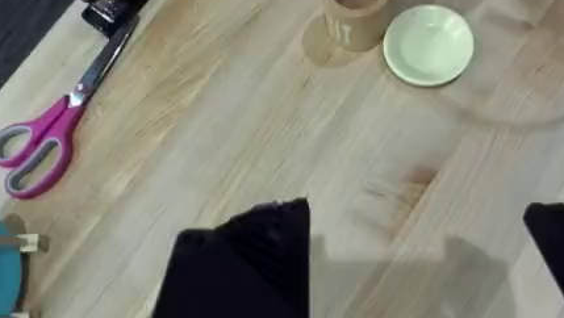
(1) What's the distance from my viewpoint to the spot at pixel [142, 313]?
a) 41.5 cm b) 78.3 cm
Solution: a
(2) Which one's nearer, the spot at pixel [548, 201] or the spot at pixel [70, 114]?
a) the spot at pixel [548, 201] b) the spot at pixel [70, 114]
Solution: a
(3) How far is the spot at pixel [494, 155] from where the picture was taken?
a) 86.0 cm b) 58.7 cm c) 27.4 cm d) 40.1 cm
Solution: d
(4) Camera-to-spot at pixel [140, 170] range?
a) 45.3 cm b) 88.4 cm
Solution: a
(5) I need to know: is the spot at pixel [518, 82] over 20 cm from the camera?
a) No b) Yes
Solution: b
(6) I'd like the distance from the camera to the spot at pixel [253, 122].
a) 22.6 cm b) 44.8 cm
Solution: b
